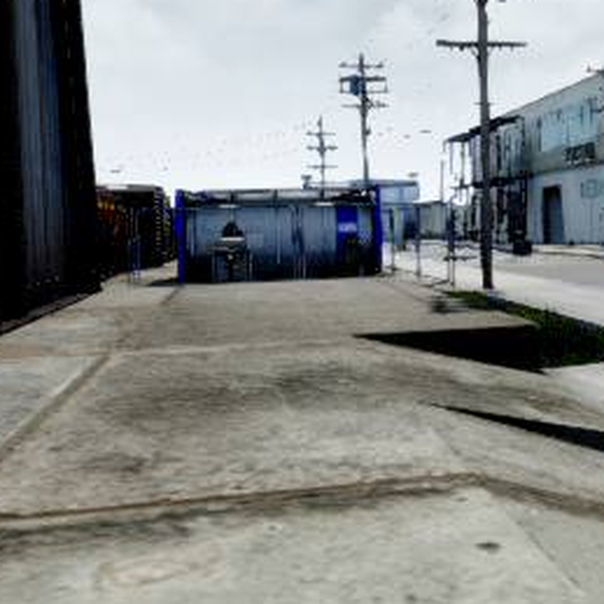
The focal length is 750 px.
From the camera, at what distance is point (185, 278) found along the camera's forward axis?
2519 centimetres

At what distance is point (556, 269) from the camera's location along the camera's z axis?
27.0m

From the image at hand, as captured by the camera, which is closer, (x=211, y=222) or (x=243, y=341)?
(x=243, y=341)

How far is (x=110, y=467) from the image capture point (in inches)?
150

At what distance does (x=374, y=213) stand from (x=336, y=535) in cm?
2352

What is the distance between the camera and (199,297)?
42.7ft

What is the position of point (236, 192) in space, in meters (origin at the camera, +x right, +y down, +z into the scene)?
(-2.14, -3.88, 25.81)

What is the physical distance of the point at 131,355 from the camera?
7156 millimetres

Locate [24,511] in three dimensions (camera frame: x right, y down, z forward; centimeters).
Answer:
(-112, 84, 328)

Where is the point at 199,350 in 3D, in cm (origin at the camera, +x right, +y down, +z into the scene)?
(-93, 43, 725)

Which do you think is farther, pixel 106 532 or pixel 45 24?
pixel 45 24

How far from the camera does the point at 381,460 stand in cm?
366

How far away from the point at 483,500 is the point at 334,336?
4723 millimetres

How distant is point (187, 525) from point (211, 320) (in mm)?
6660

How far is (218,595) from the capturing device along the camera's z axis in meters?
2.44

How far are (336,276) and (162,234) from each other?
15724 millimetres

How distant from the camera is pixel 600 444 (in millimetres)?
5038

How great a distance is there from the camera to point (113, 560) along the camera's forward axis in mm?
2749

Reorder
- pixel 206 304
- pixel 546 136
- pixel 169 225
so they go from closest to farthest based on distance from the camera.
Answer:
pixel 206 304 → pixel 169 225 → pixel 546 136

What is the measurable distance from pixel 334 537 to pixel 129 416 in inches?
92.2

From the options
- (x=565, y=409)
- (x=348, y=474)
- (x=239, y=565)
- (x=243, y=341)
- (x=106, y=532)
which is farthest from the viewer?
(x=243, y=341)

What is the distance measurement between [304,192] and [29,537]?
76.9ft
